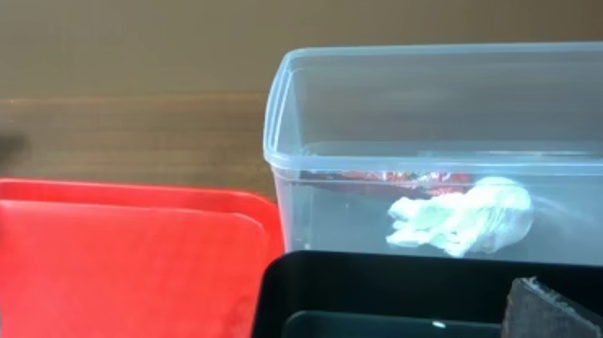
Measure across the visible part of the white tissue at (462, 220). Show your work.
Actual span ≈ 8.1 cm
Endpoints: (387, 240), (530, 204)
Span in the image = √((530 − 387)² + (240 − 204)²) = 147 px
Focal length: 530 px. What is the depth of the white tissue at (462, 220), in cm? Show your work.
Depth = focal length × actual span ÷ span in the image = 530 × 8.1 ÷ 147 = 29.2 cm
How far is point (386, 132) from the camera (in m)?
0.46
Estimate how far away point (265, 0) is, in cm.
58.9
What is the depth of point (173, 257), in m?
0.38
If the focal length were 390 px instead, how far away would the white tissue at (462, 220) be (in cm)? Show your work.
Depth = focal length × actual span ÷ span in the image = 390 × 8.1 ÷ 147 = 21.5 cm
